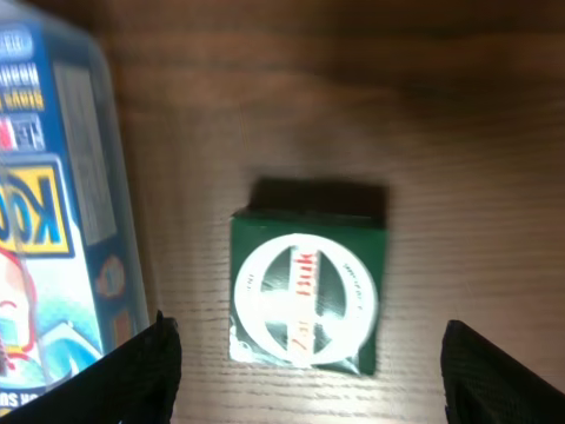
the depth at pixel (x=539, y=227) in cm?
15.1 cm
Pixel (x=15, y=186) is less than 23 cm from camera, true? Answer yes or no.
Yes
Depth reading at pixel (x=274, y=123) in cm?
16.5 cm
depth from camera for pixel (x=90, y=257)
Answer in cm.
16.0 cm
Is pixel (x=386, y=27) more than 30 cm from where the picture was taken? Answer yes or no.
No
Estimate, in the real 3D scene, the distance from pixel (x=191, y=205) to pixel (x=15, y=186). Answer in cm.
6.7 cm
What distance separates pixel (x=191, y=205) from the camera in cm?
18.1 cm
